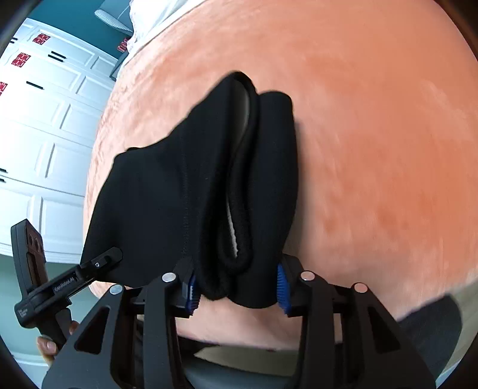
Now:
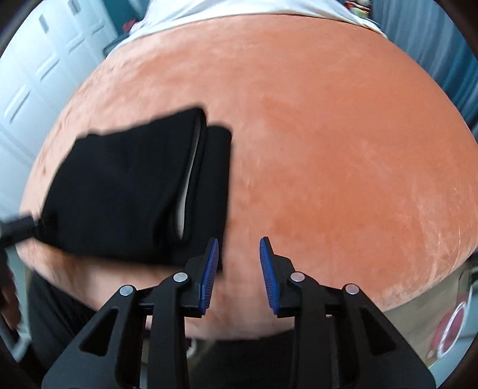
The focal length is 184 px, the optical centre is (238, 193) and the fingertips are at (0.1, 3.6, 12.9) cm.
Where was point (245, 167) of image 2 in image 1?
[324, 148]
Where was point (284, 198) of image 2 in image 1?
[381, 178]
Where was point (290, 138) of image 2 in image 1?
[359, 98]
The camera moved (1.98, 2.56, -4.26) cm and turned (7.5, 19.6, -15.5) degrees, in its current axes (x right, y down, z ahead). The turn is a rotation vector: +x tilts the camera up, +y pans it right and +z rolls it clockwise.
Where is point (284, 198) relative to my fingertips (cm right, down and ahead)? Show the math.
In image 1: (381, 178)
Lens distortion: too large to triangulate
Estimated depth ≈ 19.2 cm
Right of the camera = (x - centre x) * depth / focal length = (284 - 238) * 19.2 / 184 = 4.8 cm
Down from the camera = (y - centre y) * depth / focal length = (198 - 193) * 19.2 / 184 = 0.5 cm
Offset = (right, down, depth) - fingertips = (4.8, 0.5, 19.2) - (0.1, 3.6, 12.9) = (4.7, -3.1, 6.3) cm
If I closed now, would that point be between the fingertips? no
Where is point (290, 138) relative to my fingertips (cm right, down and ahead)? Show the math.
In image 1: (359, 98)
Lens distortion: too large to triangulate
Estimated depth ≈ 22.6 cm
Right of the camera ≈ 6.8 cm
Down from the camera ≈ -7.3 cm
Offset = (right, down, depth) - fingertips = (6.8, -7.3, 22.6) - (0.1, 3.6, 12.9) = (6.7, -10.9, 9.7) cm
If I closed now, would that point be between the fingertips? no
